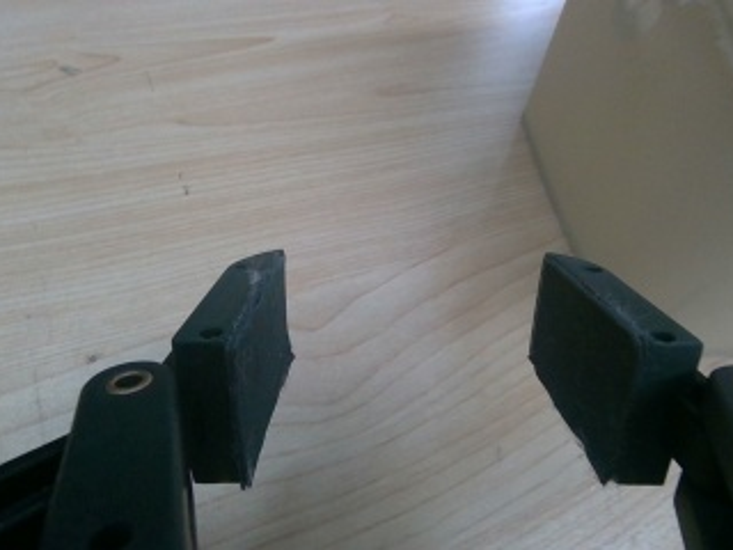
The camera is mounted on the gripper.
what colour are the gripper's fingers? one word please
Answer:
black
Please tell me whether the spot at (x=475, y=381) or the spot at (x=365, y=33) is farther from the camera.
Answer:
The spot at (x=365, y=33)
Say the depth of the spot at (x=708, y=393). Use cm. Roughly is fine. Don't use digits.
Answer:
Seven centimetres
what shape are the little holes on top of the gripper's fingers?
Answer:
round
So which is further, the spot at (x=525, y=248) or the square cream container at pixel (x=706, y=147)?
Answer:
The spot at (x=525, y=248)
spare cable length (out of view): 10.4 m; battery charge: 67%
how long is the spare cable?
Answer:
10.4 m
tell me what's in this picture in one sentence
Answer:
an open two-fingered gripper is over a pale wood-grain surface, with part of a plain beige boxy object on the right.
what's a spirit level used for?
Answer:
it's used to check whether a surface is perfectly horizontal or vertical.
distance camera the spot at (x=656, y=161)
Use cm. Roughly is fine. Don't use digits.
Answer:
Fifteen centimetres
